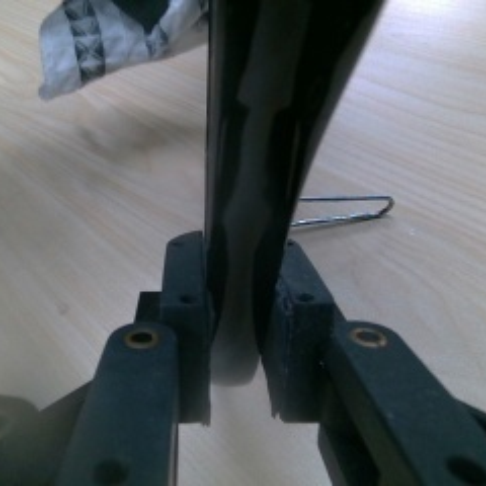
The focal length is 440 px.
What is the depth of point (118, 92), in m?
0.309
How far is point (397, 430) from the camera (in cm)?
5.2
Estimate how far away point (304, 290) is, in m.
0.078
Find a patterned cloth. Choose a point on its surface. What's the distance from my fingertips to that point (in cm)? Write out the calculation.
Where the fingertips would meet: pixel (226, 268), depth ≈ 11.2 cm
Patterned cloth: pixel (96, 41), depth ≈ 20.8 cm
Ahead = object depth - fingertip depth = 20.8 - 11.2 = 9.6 cm
Right of the fingertips ≈ -5.4 cm
Down from the fingertips ≈ -10.2 cm
Straight-line distance = √(ahead² + right² + down²) = √(9.6² + (-5.4)² + (-10.2)²) = 15.0 cm
